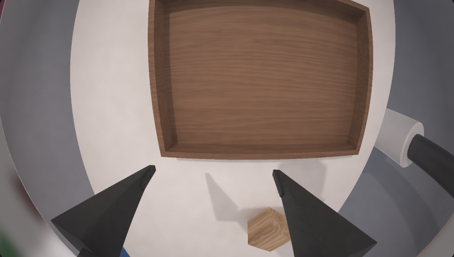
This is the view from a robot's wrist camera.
<question>TCP to the tray at (x=259, y=77), side/vertical/depth components? [mm] Return JSON. Use signs: + is right and up and forward.</question>
<answer>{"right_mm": 43, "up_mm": 62, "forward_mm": 68}</answer>
<question>How much should the end effector move right or left, up or down, and forward or back to get to the cube at (x=268, y=230)? [mm] Return JSON. Use signs: + is right and up and forward.</question>
<answer>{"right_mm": 65, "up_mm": -118, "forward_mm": 20}</answer>
<question>how far is the spot at (x=219, y=244) in front of gripper along the direction its pointing
[mm] Return JSON.</question>
<answer>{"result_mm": 62}</answer>
<question>how far r the fingers from the spot at (x=237, y=93)
[mm] Return JSON.</question>
<answer>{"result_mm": 85}</answer>
<question>From the tips of the fingers, how far forward along the approach axis is the spot at (x=228, y=254)? [mm] Return JSON.</question>
<answer>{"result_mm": 59}</answer>
